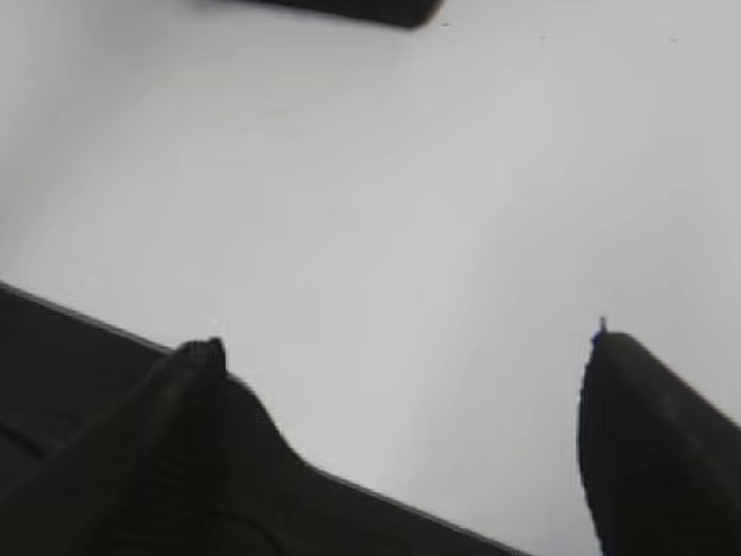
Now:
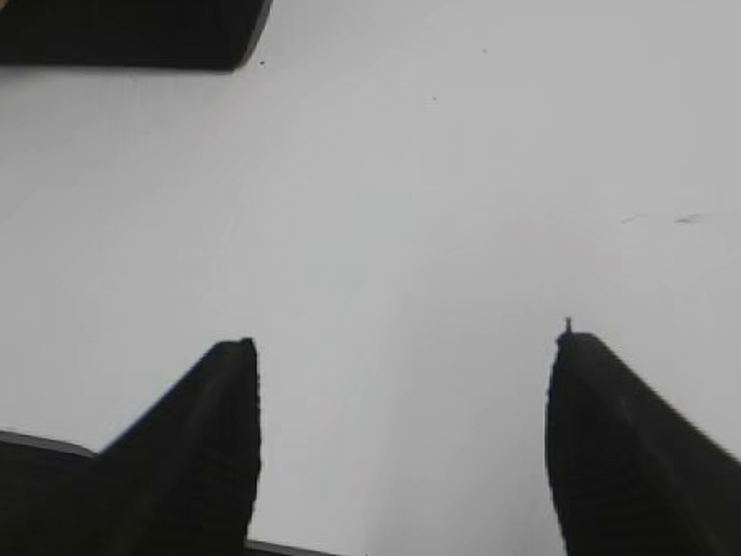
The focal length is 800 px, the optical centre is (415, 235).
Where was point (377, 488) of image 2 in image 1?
[493, 459]
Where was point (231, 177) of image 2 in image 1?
[400, 137]
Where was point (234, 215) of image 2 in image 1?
[399, 175]
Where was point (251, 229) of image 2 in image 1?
[412, 192]
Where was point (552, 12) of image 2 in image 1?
out of view
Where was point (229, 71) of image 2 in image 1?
[412, 28]
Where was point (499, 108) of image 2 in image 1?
[673, 107]
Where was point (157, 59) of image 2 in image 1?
[348, 9]
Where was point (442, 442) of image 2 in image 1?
[560, 430]
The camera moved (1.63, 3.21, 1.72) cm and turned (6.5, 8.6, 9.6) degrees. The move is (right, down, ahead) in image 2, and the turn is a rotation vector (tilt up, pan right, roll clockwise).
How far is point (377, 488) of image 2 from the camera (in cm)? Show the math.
Same point in image 1: (493, 459)
Lens distortion: small
With the camera's turn undone = (493, 459) rotated by (-6.5, -8.6, -9.6) degrees = (419, 552)
Parallax in y = 552 - 488 = 64 px
Pixels from centre = 552 - 235 = 317 px
Depth = (focal length × move down - pixels from centre × move ahead) / parallax = (800 × 3.21 - 317 × 1.72) / 64 = (2568 - 545.24) / 64 = 2022.76 / 64 = 31.6 cm
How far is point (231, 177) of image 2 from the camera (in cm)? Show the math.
Same point in image 1: (400, 137)
Lens distortion: small
With the camera's turn undone = (400, 137) rotated by (-6.5, -8.6, -9.6) degrees = (271, 241)
Parallax in y = 241 - 177 = 64 px
Pixels from centre = 241 - 235 = 6 px
Depth = (focal length × move down - pixels from centre × move ahead) / parallax = (800 × 3.21 - 6 × 1.72) / 64 = (2568 - 10.32) / 64 = 2557.68 / 64 = 40.0 cm
